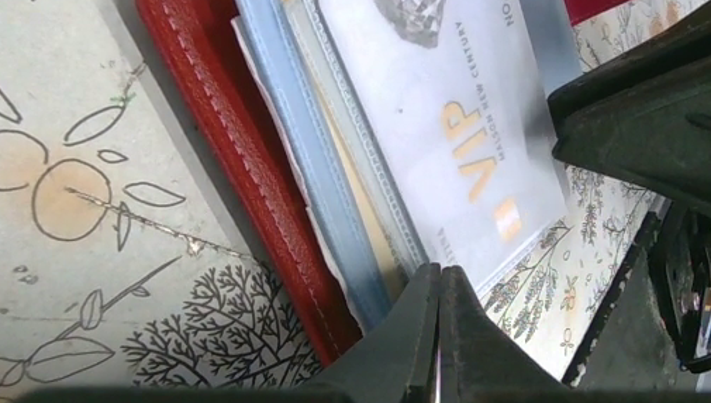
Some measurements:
whether the point at (21, 267) is farther from the viewer than the point at (258, 148)
(yes/no)
no
Okay, the point at (307, 250) versus the point at (47, 245): which one's closer to the camera?
Of the point at (307, 250) and the point at (47, 245), the shallower in depth is the point at (47, 245).
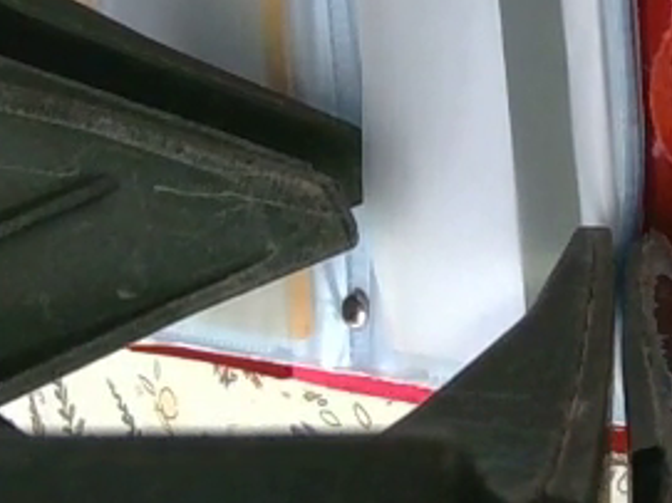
whether the point at (68, 201) is farther from the viewer than the point at (559, 417)
(yes/no)
yes
Okay, the point at (112, 45) versus the point at (174, 127): which one's closer to the camera?
Of the point at (112, 45) and the point at (174, 127), the shallower in depth is the point at (174, 127).
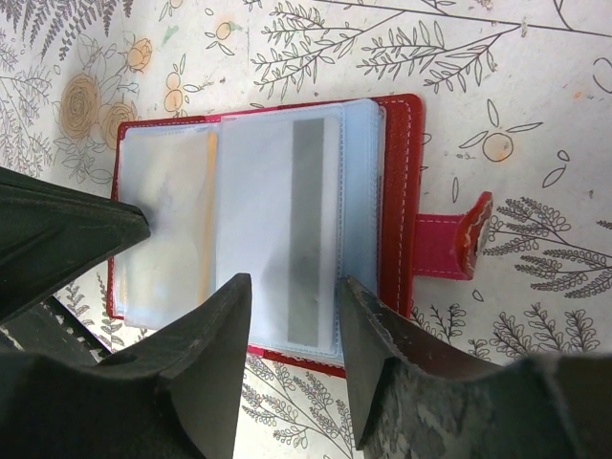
whether the point at (532, 177) is farther from the viewer than the point at (232, 335)
(yes/no)
yes
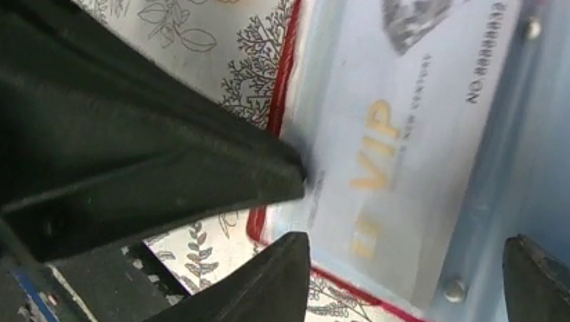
whether the point at (166, 318) is farther from the viewer than the point at (504, 257)
(yes/no)
no
